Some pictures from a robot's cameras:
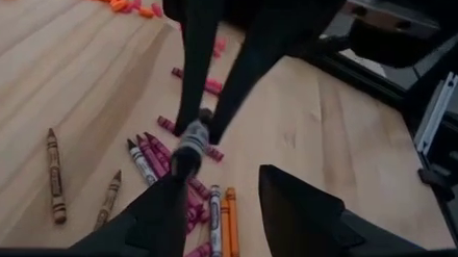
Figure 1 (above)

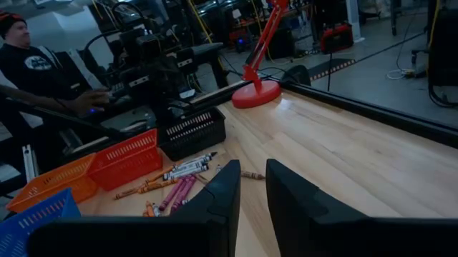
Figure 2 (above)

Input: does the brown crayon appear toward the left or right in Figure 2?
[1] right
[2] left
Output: [2]
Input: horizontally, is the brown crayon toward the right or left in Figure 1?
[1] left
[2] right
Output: [1]
